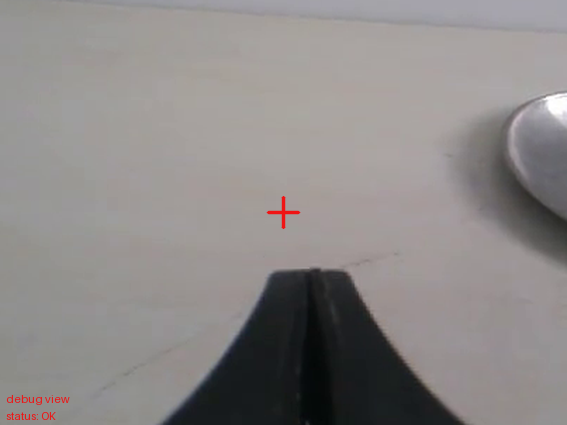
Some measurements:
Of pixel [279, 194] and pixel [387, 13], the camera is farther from pixel [387, 13].
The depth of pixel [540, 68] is 59.6 centimetres.
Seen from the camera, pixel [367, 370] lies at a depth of 8.6 centimetres.
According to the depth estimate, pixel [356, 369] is 8.6 centimetres from the camera.
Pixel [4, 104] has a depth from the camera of 52.6 centimetres.
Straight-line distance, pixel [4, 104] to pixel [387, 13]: 35.8 centimetres.
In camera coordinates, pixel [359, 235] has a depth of 41.6 centimetres.
